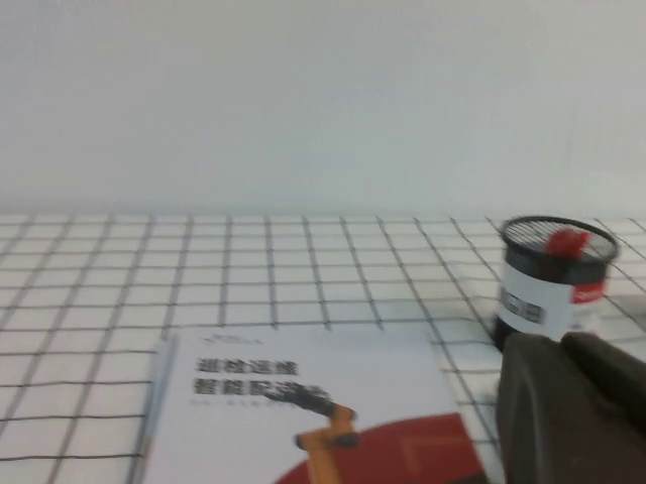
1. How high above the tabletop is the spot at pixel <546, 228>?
About 3.5in.
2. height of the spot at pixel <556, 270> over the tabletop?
About 3.4in.
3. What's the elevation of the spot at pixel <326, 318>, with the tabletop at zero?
About 0.0in.
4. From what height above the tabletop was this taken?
About 11.4in.
